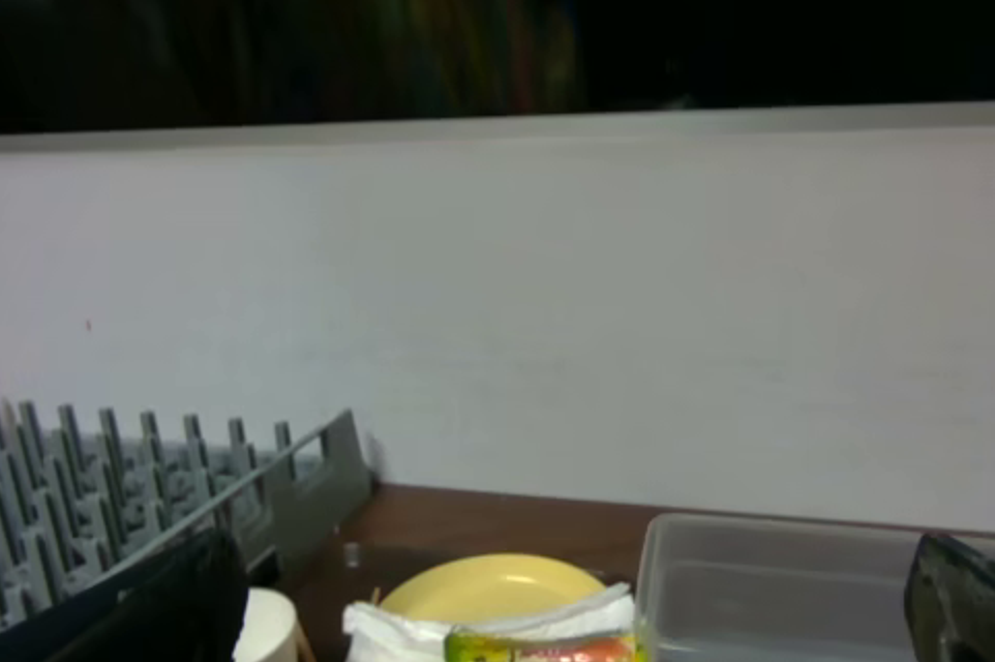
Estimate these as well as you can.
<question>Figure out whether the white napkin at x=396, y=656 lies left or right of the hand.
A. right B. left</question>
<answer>B</answer>
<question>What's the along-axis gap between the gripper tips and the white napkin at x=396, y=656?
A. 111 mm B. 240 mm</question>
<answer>B</answer>
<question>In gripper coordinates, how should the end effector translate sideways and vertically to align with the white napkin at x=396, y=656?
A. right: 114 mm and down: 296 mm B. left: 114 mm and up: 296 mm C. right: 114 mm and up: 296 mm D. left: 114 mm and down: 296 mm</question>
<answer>D</answer>
